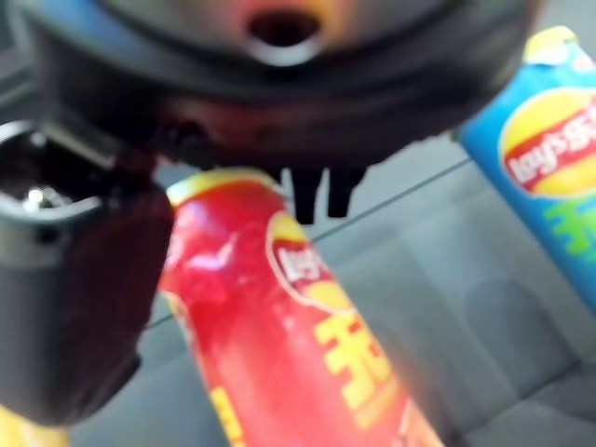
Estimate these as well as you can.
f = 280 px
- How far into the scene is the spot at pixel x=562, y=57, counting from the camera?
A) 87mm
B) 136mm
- B
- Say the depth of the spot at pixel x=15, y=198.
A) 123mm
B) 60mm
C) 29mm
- B
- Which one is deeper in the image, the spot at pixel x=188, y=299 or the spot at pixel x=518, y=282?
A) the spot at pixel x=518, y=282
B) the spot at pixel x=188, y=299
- A
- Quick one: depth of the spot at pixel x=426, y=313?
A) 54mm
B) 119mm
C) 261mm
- C
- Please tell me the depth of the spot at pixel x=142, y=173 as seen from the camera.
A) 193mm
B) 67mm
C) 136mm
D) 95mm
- B
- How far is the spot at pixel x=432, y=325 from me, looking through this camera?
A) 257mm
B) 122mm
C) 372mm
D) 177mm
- A
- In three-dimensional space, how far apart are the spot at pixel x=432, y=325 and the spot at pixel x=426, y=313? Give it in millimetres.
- 11mm
